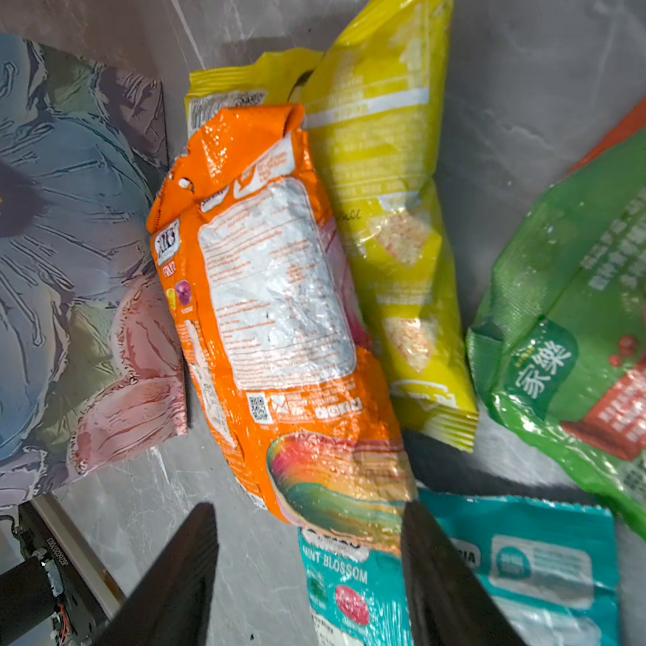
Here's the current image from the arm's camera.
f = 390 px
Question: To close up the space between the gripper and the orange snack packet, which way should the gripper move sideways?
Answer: left

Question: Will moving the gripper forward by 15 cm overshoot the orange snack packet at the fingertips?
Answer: Yes.

